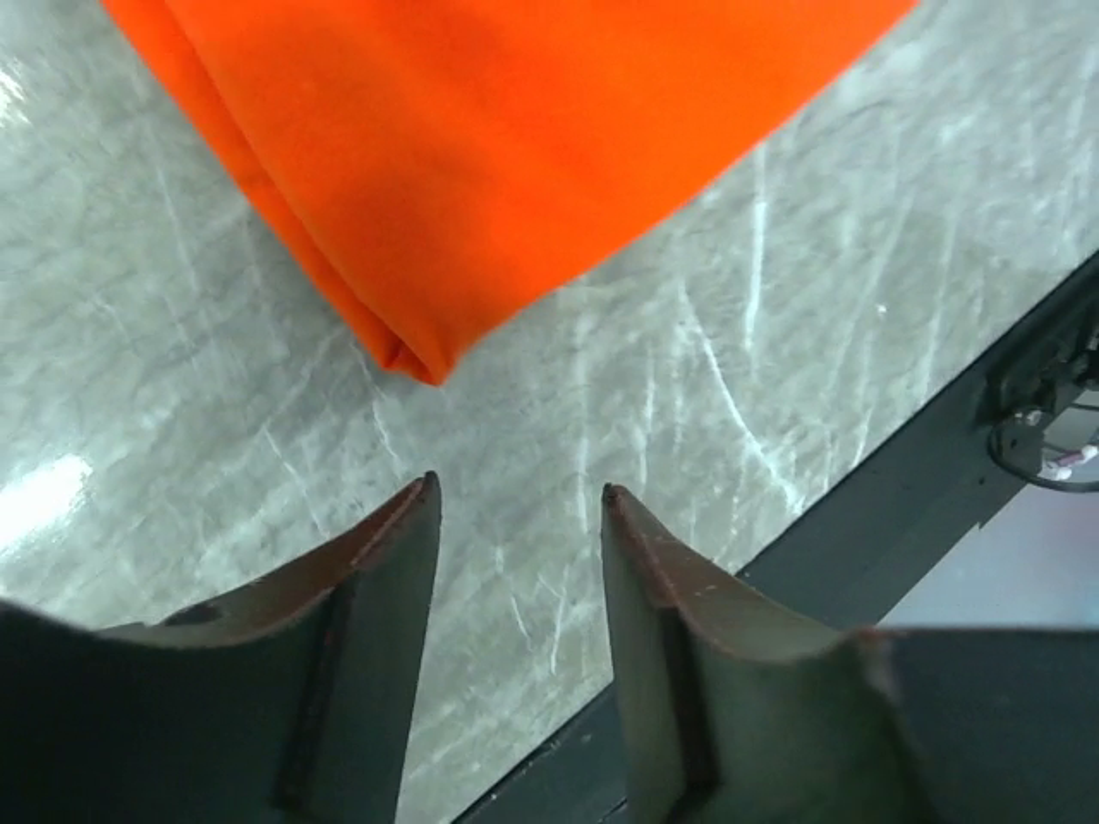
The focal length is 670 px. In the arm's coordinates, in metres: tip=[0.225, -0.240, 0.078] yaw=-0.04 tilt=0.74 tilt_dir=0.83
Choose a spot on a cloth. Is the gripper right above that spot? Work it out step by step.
Cloth: at (449, 155)
Spot straight below the gripper: (412, 406)
Gap right in the image ≈ 0.009 m
Gap up in the image ≈ 0.072 m
Image right, in the arm's axes = (cos(yaw), sin(yaw)) = (cos(-0.04), sin(-0.04)) = (0.999, -0.040)
Image up, in the arm's axes = (-sin(yaw), cos(yaw)) = (0.040, 0.999)
Move = gap right * image right + gap up * image up = 0.009 * (0.999, -0.040) + 0.072 * (0.040, 0.999) = (0.012, 0.072) m
Target = tip + move = (0.225, -0.240) + (0.012, 0.072) = (0.237, -0.168) m
Length of the move = sqrt(0.012^2 + 0.072^2) = 0.073 m
Lined up (within 0.02 m)? 0.073 >= 0.02, so no
